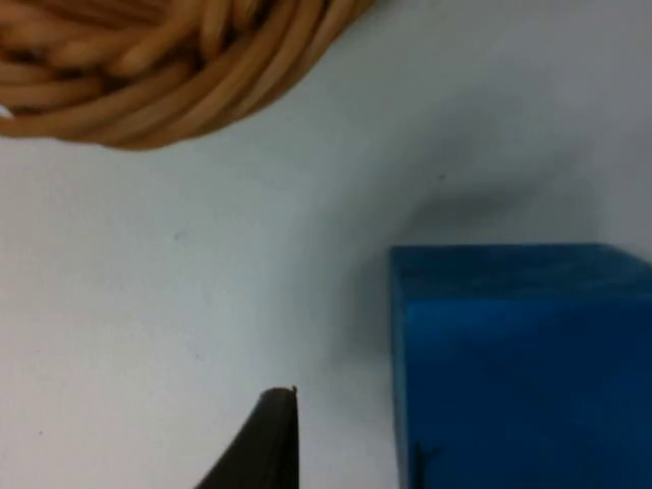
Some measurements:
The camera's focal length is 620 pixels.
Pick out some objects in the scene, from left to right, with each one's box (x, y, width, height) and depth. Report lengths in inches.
- brown wicker basket: [0, 0, 373, 150], 2.9 in
- blue box: [391, 244, 261, 245], 3.8 in

